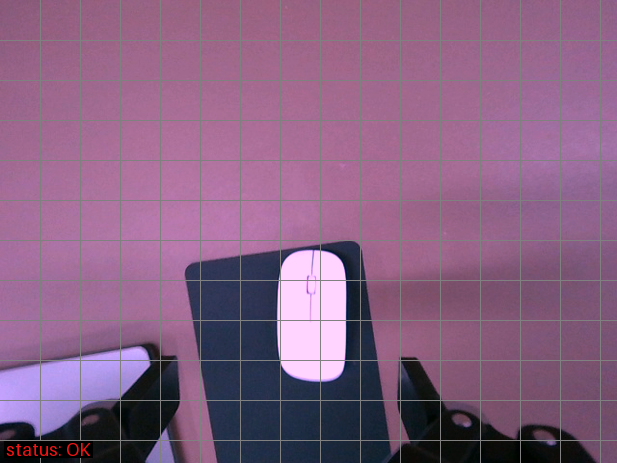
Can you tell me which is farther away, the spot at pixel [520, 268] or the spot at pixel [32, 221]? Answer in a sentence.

Of the spot at pixel [520, 268] and the spot at pixel [32, 221], the more distant from the viewpoint is the spot at pixel [32, 221].

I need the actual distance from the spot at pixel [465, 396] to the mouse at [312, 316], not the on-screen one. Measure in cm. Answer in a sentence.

The segment joining the spot at pixel [465, 396] and the mouse at [312, 316] has a length of 14.8 centimetres.

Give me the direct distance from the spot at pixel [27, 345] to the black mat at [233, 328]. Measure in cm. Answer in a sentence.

The actual distance between the spot at pixel [27, 345] and the black mat at [233, 328] is close to 21.7 centimetres.

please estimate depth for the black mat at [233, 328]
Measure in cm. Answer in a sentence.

In this image, the depth of the black mat at [233, 328] is roughly 33.8 centimetres.

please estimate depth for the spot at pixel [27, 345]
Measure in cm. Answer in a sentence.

Along the camera's viewing axis, the spot at pixel [27, 345] is 37.1 centimetres out.

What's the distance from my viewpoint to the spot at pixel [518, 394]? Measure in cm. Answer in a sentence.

The distance from the camera to the spot at pixel [518, 394] is 30.8 centimetres.

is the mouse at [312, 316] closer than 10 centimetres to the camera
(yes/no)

no

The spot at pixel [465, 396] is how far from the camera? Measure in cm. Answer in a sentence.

In camera coordinates, the spot at pixel [465, 396] has a depth of 31.4 centimetres.

